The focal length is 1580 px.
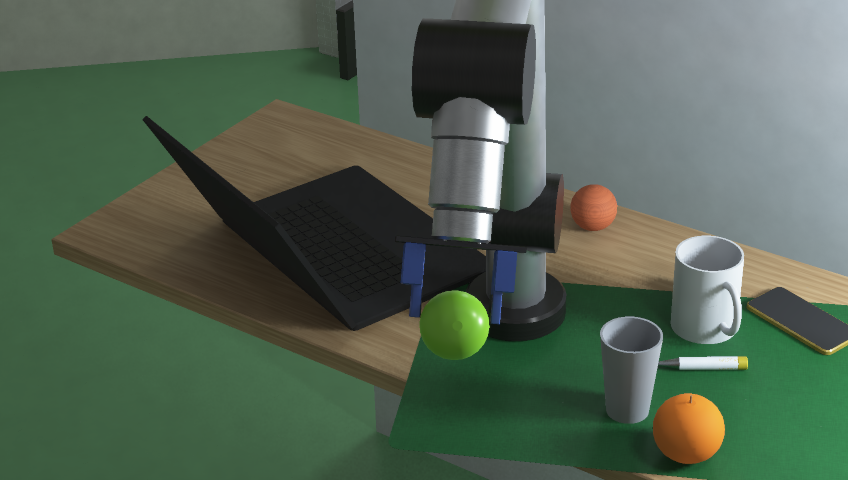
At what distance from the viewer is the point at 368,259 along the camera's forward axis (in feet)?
7.21

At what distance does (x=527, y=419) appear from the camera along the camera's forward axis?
6.270ft

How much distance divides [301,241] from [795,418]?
0.74m

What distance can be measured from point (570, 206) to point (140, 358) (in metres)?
1.55

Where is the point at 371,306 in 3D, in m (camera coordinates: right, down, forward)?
(-0.070, 0.088, 2.101)

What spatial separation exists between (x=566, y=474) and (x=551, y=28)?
0.92m

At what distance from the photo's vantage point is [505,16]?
1.60 meters

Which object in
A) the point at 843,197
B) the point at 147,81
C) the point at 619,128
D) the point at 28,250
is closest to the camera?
the point at 843,197

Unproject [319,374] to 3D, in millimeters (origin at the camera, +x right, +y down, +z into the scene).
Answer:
(-228, 294, 3453)

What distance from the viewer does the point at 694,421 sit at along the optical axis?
5.877ft

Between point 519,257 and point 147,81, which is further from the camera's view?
point 147,81

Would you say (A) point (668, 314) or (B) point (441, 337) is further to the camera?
(A) point (668, 314)

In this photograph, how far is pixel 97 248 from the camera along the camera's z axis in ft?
7.42

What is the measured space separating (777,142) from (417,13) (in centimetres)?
66.5

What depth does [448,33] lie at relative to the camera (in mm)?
1553

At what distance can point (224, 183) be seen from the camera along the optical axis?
6.578ft

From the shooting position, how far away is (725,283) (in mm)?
1978
